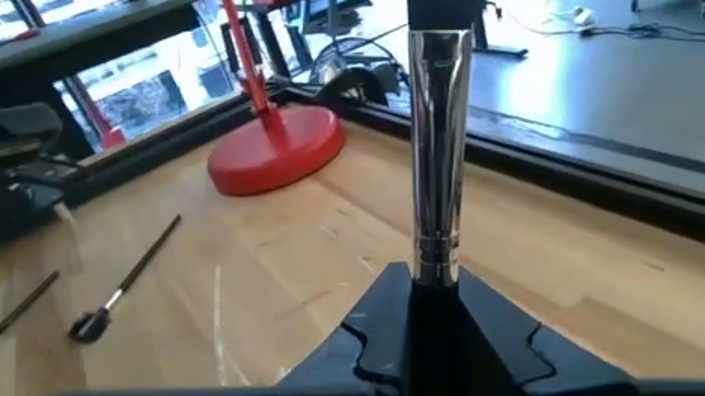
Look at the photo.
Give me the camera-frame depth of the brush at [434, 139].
about 7.5cm

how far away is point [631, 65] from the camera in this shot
about 241.0cm

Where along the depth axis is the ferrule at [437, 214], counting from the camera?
about 7.9cm

